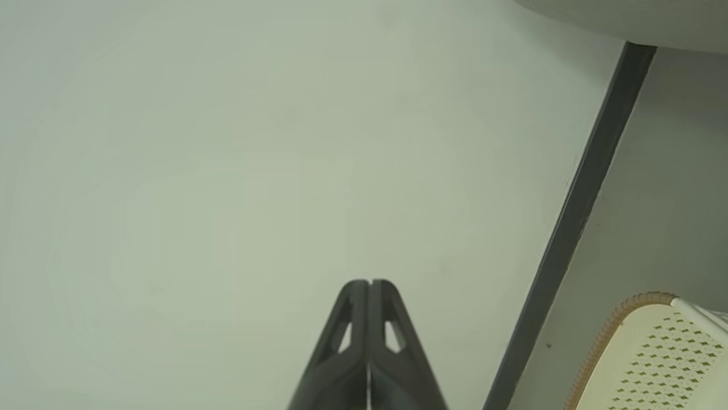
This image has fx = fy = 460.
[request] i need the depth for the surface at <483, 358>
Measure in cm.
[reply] roughly 81.1 centimeters
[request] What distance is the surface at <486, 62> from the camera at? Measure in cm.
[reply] roughly 61.3 centimeters
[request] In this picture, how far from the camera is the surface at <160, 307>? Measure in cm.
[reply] roughly 67.8 centimeters
